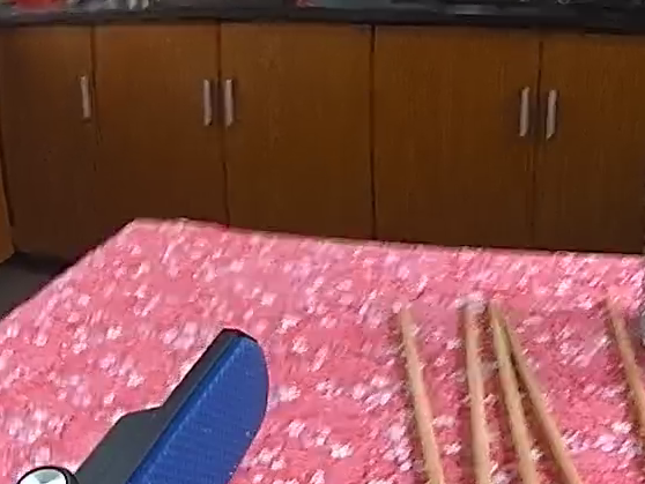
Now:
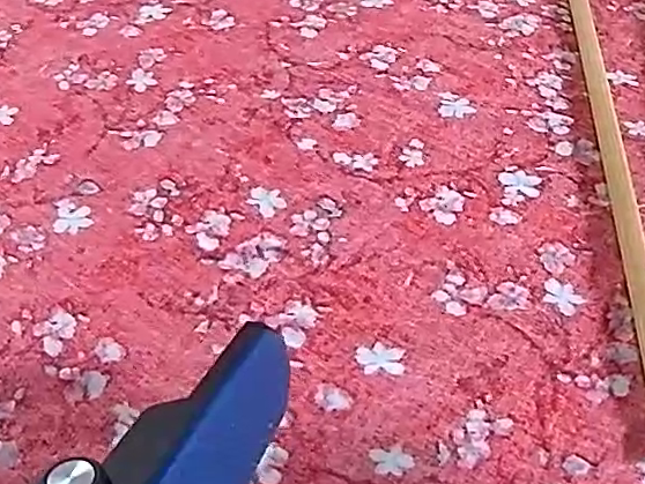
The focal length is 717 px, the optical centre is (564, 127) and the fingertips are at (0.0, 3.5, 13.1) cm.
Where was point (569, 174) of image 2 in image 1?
[409, 479]
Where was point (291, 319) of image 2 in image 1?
out of view
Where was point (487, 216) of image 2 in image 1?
out of view
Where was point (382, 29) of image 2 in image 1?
[293, 412]
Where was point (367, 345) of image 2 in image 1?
out of view
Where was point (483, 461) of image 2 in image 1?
out of view
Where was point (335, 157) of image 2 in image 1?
out of view
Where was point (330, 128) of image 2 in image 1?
[269, 469]
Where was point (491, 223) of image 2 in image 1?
out of view
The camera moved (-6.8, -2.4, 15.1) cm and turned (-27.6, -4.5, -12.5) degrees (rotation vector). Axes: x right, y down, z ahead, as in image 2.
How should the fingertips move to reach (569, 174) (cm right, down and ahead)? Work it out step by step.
Same point in image 1: (409, 479)
Lens distortion: too large to triangulate
Estimated depth ~ 20.5 cm
Right of the camera = (x - centre x) * depth / focal length = (569 - 564) * 20.5 / 717 = 0.1 cm
Down from the camera = (y - centre y) * depth / focal length = (174 - 127) * 20.5 / 717 = 1.3 cm
From the fingertips = (right, down, depth) - fingertips = (0.1, 1.3, 20.5) - (0.0, 3.5, 13.1) = (0.1, -2.2, 7.4) cm
Between the fingers? no
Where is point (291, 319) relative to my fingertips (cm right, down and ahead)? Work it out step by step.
Same point in image 1: out of view, so can't triangulate
Estimated depth ~ 15.0 cm
Right of the camera ~ -6.2 cm
Down from the camera ~ 4.3 cm
From the fingertips = (right, down, depth) - fingertips = (-6.2, 4.3, 15.0) - (0.0, 3.5, 13.1) = (-6.2, 0.8, 1.9) cm
Between the fingers? no
